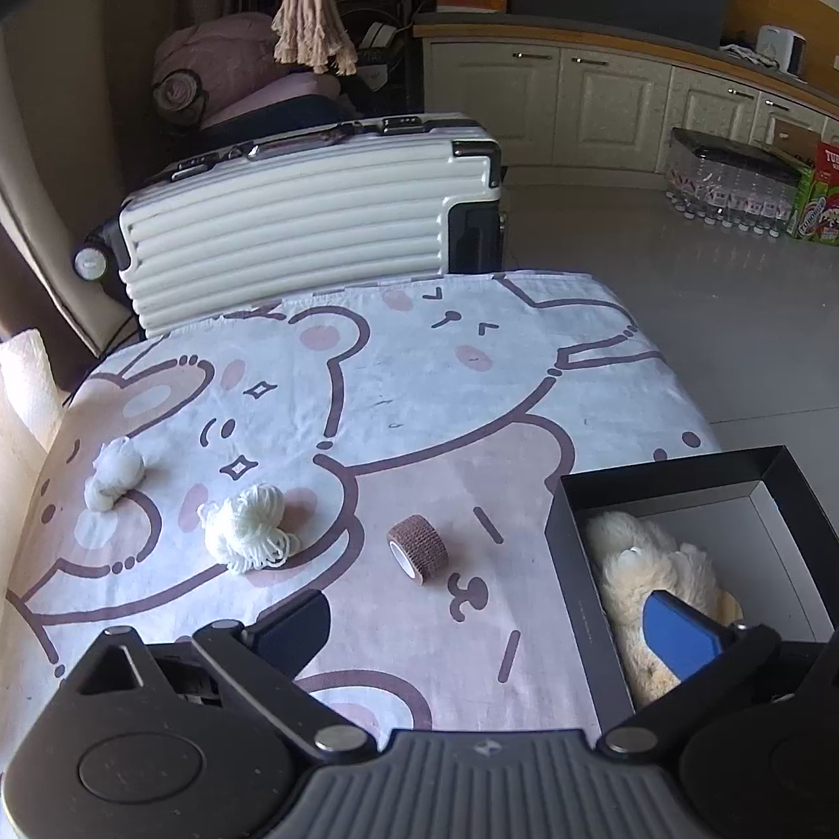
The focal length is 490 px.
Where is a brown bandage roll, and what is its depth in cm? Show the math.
Position in the image: (416, 549)
Opposite edges: (401, 521), (435, 576)
Size in pixels = sqrt((435 - 401)^2 + (576 - 521)^2) = 65 px
Real size: about 4.3 cm
Distance from the camera = focal length * real size / size in pixels = 490 * 4.3 / 65 = 32.4 cm
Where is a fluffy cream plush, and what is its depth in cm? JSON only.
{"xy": [652, 567], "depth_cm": 27.0}
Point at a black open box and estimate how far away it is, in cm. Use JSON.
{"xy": [777, 462], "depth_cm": 35.1}
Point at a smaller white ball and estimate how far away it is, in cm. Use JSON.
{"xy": [115, 475], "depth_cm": 35.4}
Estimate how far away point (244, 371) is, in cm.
47.9
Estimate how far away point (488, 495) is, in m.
0.387
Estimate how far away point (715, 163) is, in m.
1.028
